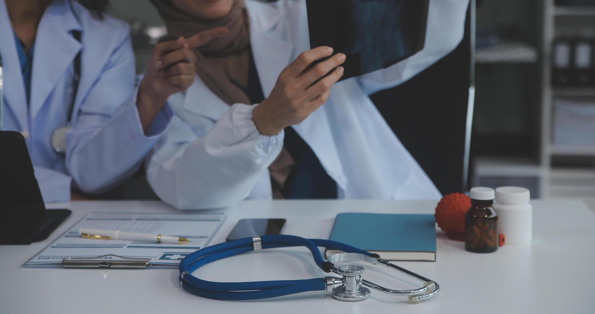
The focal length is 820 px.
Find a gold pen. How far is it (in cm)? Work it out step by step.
Location: (129, 236)
Endpoints: (78, 231), (189, 241)
Apparent size = sqrt((189 - 78)^2 + (241 - 231)^2) = 111 px
Actual size ≈ 16.4 cm
Depth = focal length * actual size / apparent size = 820 * 16.4 / 111 = 121.2 cm
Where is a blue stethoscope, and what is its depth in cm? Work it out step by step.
Location: (295, 286)
Endpoints: (179, 267), (436, 283)
Apparent size = sqrt((436 - 179)^2 + (283 - 267)^2) = 257 px
Actual size ≈ 31.4 cm
Depth = focal length * actual size / apparent size = 820 * 31.4 / 257 = 100.2 cm
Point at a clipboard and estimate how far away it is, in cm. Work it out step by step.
Location: (126, 248)
Endpoints: (24, 264), (224, 220)
Apparent size = sqrt((224 - 24)^2 + (264 - 220)^2) = 205 px
Actual size ≈ 29.7 cm
Depth = focal length * actual size / apparent size = 820 * 29.7 / 205 = 118.8 cm
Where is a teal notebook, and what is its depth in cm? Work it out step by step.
Location: (388, 234)
Endpoints: (333, 229), (435, 240)
Apparent size = sqrt((435 - 333)^2 + (240 - 229)^2) = 103 px
Actual size ≈ 14.7 cm
Depth = focal length * actual size / apparent size = 820 * 14.7 / 103 = 117.0 cm
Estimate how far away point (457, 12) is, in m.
1.528
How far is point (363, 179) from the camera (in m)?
1.666
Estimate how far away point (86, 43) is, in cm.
165.4
